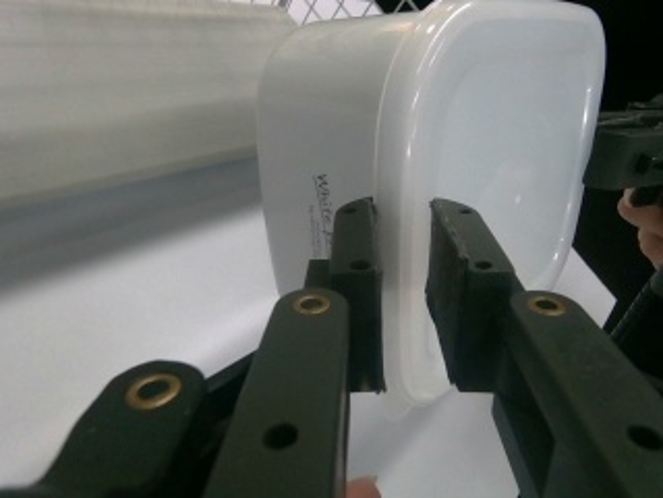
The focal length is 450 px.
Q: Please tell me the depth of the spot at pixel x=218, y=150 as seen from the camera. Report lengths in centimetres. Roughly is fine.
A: 31 centimetres
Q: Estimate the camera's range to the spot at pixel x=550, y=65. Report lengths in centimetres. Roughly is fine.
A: 15 centimetres
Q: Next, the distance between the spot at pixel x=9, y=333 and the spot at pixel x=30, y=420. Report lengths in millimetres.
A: 41 millimetres
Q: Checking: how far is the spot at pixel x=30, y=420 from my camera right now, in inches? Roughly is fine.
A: 8 inches
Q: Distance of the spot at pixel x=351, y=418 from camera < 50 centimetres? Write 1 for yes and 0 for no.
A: 1
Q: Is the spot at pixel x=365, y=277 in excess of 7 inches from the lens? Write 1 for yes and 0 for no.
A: 0
